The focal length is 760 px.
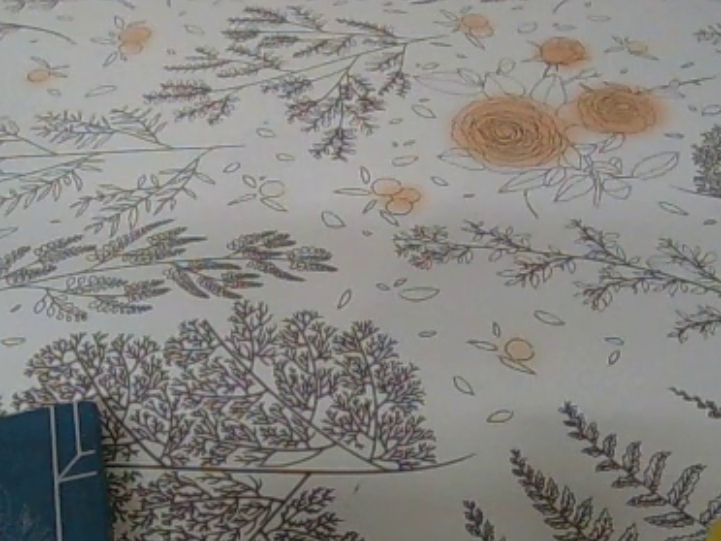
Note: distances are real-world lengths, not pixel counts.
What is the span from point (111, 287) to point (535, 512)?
0.130 m

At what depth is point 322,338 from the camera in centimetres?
20.6

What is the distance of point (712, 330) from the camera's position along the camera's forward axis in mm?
210

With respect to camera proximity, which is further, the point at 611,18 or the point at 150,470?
the point at 611,18

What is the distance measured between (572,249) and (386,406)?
0.079 metres

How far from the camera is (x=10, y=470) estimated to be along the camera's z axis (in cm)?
16.8

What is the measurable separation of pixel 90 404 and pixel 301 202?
9.4cm

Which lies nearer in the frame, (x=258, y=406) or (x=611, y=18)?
(x=258, y=406)

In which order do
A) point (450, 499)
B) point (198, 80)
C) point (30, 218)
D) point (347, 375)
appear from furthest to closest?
point (198, 80) > point (30, 218) > point (347, 375) > point (450, 499)

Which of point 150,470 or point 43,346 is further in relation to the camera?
point 43,346

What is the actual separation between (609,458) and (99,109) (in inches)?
8.15

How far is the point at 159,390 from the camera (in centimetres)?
19.4

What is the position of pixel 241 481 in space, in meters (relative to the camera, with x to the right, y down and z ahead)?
(-0.028, 0.050, 0.177)

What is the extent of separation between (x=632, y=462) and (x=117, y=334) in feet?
0.447

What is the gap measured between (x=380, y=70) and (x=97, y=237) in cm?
12.6

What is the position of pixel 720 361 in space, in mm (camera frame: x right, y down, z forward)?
(94, 24, 203)

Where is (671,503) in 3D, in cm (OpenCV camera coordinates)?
(7.1, 5.3, 17.7)

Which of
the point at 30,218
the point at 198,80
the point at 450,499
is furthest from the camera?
the point at 198,80

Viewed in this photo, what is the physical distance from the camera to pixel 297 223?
9.24 inches

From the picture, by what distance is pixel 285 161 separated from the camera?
25.5cm

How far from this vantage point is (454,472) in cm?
18.0

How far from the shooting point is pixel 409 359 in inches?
7.94

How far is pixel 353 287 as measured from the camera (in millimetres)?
218
